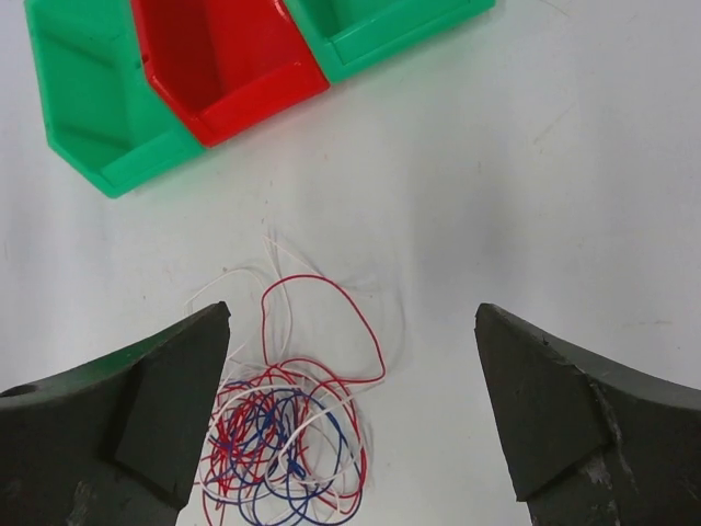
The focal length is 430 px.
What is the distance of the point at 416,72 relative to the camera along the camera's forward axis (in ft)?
1.03

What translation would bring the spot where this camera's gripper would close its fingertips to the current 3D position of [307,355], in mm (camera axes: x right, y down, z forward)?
(-32, 61, 197)

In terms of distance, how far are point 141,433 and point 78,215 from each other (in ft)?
1.52

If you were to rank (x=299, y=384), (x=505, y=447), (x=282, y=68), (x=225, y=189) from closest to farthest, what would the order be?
(x=505, y=447) < (x=282, y=68) < (x=299, y=384) < (x=225, y=189)

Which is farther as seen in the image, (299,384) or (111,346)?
(111,346)

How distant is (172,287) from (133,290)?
0.176 ft

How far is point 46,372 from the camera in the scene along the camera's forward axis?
0.48 meters

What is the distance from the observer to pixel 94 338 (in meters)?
0.45

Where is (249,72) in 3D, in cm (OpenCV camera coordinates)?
(-8.6, -16.2, 37.2)

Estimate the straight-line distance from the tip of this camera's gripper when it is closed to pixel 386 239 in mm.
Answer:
177

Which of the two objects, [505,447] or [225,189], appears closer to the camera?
[505,447]

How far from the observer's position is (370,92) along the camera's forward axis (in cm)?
33.0

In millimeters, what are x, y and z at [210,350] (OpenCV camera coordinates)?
(-42, 28, 131)

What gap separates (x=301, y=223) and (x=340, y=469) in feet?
0.65

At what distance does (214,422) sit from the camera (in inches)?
14.47

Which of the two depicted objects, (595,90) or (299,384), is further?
(299,384)

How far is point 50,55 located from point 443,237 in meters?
0.38

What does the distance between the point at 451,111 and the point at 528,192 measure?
7.9 centimetres

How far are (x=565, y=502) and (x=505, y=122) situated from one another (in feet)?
0.83

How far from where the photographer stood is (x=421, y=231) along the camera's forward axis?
310mm

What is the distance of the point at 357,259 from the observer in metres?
0.33

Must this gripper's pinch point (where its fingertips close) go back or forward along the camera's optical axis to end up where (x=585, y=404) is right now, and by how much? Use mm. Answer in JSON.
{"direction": "back", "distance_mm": 71}

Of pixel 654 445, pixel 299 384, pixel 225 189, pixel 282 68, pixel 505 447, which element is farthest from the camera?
pixel 225 189

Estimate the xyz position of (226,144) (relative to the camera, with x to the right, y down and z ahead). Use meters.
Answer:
(-0.111, -0.105, 0.388)

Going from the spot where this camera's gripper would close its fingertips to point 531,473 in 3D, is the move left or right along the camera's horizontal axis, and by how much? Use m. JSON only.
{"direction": "right", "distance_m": 0.046}

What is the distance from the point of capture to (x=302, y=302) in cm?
35.0

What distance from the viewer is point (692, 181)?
24.3 cm
